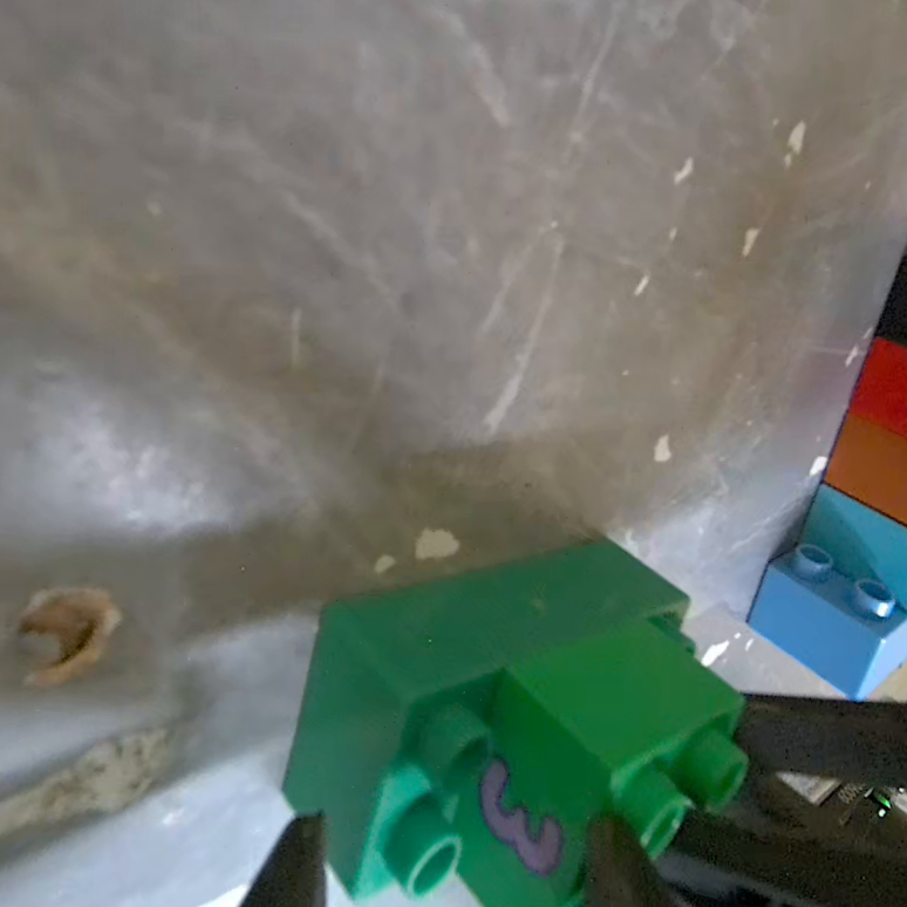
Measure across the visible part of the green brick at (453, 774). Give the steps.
Real span ≈ 6.6 cm
Edge pixels: (342, 882), (659, 576)
Span in pixels = √((659 − 342)² + (882 − 576)²) = 441 px
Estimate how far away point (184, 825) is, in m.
0.10
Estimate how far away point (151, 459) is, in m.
0.08
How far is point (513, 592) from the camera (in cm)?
12.0
